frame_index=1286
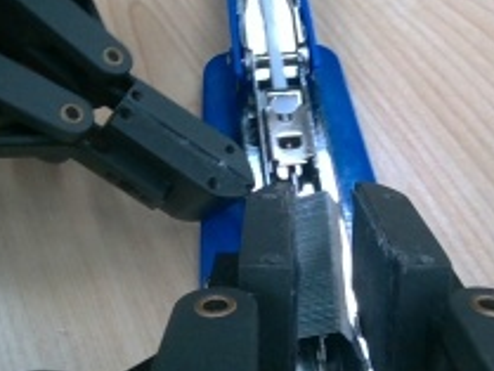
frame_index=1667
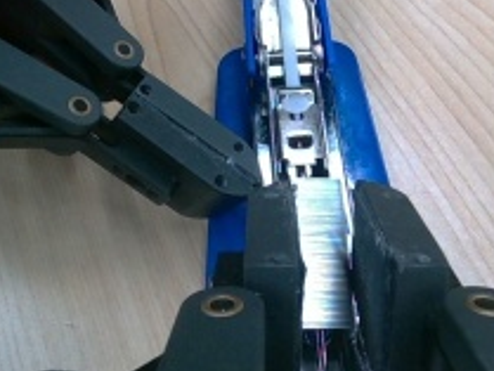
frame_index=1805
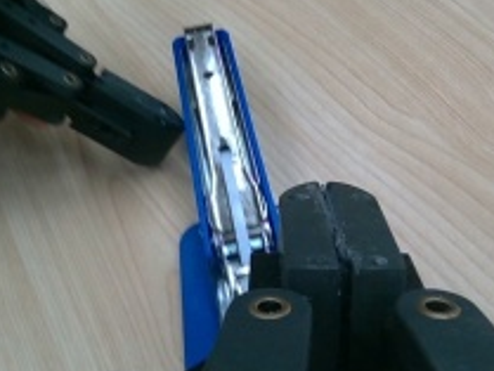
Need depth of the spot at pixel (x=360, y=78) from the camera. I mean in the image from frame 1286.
~188 mm.
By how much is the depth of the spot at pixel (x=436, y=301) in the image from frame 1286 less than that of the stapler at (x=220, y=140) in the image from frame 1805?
123 mm.
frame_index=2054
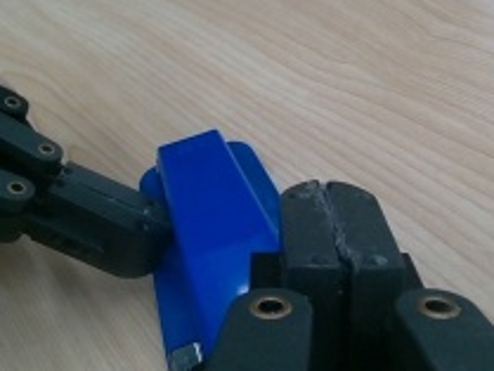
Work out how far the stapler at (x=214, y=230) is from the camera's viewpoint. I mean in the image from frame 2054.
~139 mm.
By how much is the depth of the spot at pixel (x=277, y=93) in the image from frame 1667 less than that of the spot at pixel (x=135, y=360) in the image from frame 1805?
33 mm.
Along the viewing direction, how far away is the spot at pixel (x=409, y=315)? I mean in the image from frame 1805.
~67 mm.
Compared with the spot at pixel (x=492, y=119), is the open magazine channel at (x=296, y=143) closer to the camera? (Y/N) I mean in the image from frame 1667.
Y.
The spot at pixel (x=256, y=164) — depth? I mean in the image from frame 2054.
~204 mm.
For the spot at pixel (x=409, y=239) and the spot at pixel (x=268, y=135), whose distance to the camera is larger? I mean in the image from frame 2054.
The spot at pixel (x=268, y=135).
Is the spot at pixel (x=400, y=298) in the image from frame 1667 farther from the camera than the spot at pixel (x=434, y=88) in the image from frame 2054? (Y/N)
N.
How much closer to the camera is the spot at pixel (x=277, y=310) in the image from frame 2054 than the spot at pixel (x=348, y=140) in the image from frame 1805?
160 mm.
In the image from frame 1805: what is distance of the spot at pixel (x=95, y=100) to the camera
~201 mm.
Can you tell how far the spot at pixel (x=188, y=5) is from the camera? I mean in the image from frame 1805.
~313 mm.
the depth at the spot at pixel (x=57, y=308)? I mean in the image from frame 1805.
~194 mm.
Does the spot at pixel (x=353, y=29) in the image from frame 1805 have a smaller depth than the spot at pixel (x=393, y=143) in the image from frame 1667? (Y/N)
N.
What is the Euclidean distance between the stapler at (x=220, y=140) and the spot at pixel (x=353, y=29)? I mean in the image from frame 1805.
~132 mm.
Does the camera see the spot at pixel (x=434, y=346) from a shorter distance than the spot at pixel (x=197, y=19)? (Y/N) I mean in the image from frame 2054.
Y.
